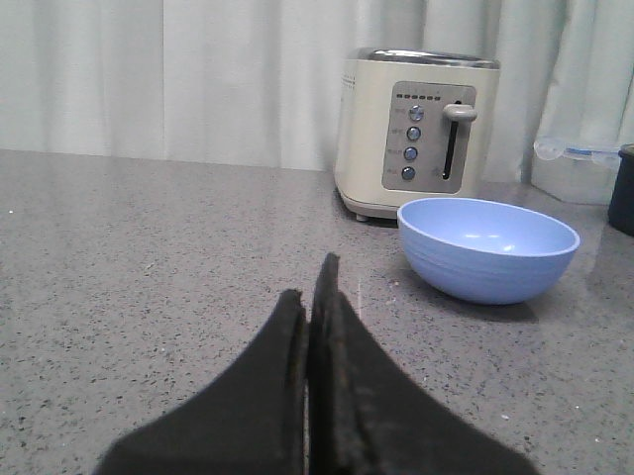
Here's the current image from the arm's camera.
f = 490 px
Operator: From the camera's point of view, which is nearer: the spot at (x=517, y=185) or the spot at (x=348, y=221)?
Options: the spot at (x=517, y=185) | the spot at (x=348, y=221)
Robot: the spot at (x=348, y=221)
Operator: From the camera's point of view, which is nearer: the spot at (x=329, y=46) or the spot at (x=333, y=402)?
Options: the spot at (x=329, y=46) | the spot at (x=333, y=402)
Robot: the spot at (x=333, y=402)
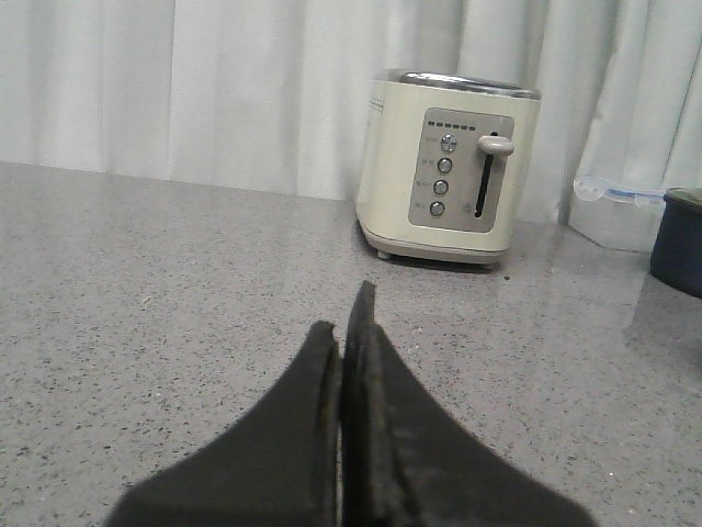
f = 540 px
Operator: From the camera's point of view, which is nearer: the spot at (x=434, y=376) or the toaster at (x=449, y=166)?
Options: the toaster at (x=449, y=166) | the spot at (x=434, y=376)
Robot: the spot at (x=434, y=376)
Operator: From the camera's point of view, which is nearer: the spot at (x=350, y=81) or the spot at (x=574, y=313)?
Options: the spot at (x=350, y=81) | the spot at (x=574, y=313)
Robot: the spot at (x=574, y=313)
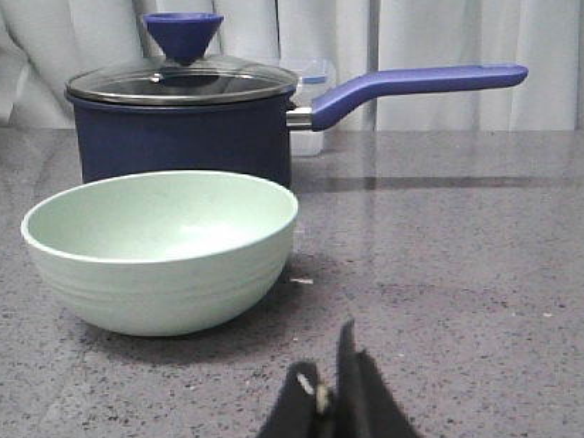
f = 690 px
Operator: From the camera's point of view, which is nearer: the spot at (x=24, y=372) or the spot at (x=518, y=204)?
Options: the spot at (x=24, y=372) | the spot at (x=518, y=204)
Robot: the spot at (x=24, y=372)
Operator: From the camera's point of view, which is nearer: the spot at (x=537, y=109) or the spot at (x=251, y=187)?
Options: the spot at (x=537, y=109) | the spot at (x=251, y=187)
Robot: the spot at (x=251, y=187)
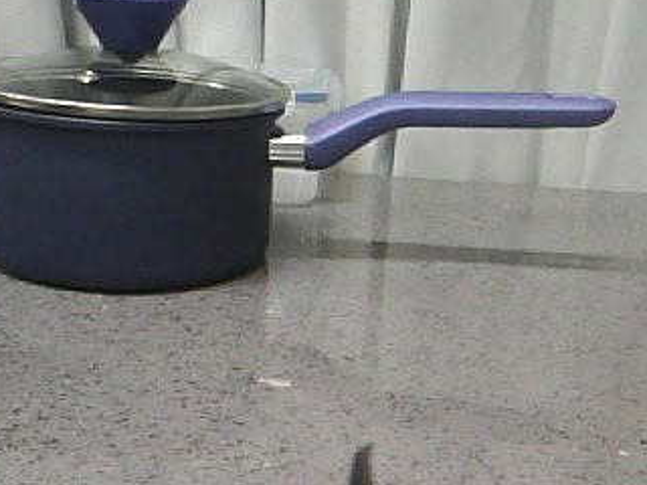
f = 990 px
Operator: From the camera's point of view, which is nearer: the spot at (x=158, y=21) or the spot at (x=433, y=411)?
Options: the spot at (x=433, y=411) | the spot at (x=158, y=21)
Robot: the spot at (x=433, y=411)
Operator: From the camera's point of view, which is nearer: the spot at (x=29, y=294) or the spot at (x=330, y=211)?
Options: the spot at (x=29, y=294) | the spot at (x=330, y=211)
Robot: the spot at (x=29, y=294)
